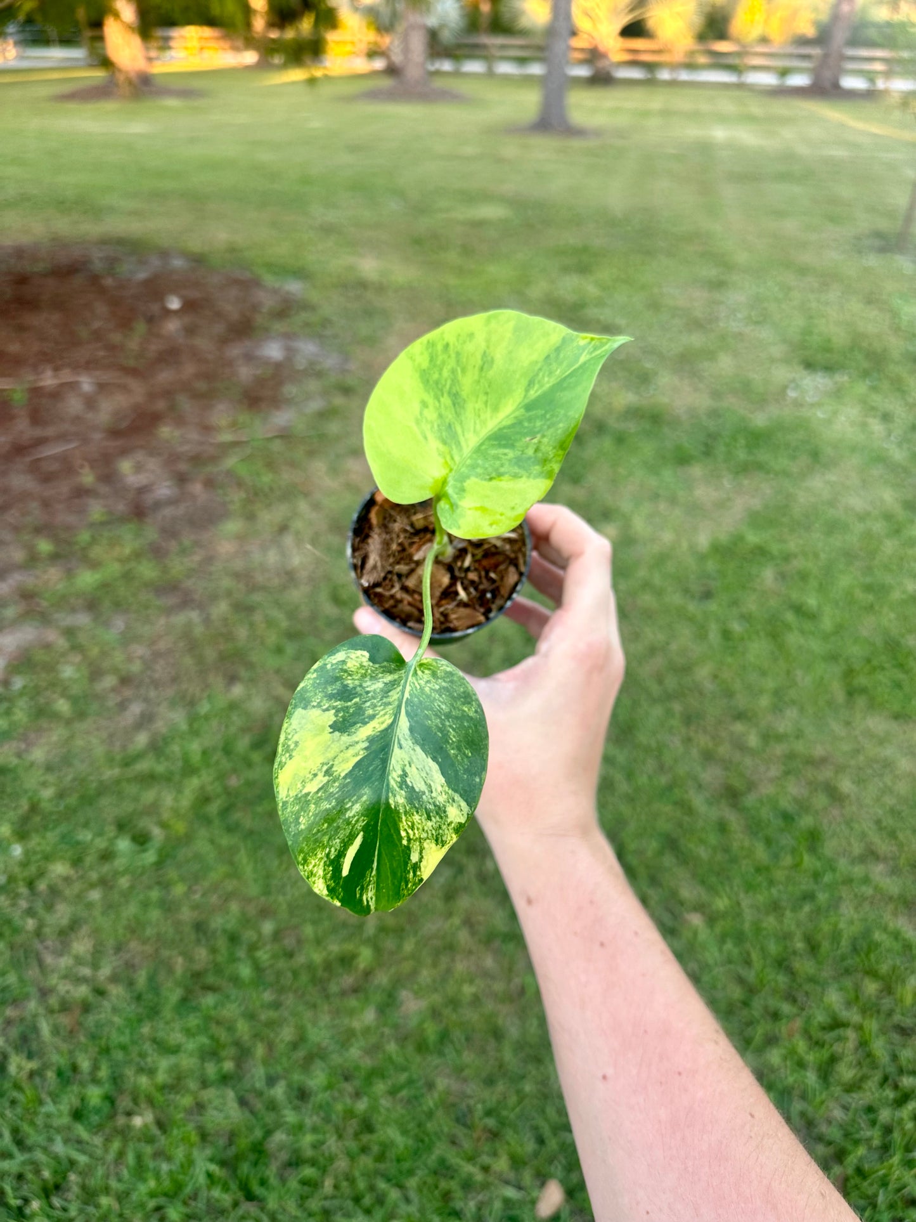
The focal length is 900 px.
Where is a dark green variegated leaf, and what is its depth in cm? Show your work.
Location: (376, 771)
Edge pixels: (352, 910), (396, 649)
Apparent size = √((396 − 352)² + (910 − 649)²) = 265 px
Real size ≈ 8.3 cm
Distance from the camera = focal length × real size ÷ apparent size = 900 × 8.3 ÷ 265 = 28.2 cm
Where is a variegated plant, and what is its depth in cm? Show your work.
Location: (425, 711)
Edge pixels: (337, 902), (513, 311)
Apparent size = √((513 − 337)² + (902 − 311)²) = 617 px
Real size ≈ 20.3 cm
Distance from the camera = focal length × real size ÷ apparent size = 900 × 20.3 ÷ 617 = 29.6 cm
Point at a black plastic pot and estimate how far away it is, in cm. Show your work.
Location: (416, 632)
Edge pixels: (347, 556), (506, 607)
Apparent size = √((506 − 347)² + (607 − 556)²) = 167 px
Real size ≈ 7.8 cm
Distance from the camera = focal length × real size ÷ apparent size = 900 × 7.8 ÷ 167 = 42.0 cm
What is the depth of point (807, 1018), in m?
0.58
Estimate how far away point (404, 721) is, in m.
0.29
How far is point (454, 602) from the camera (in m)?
0.42
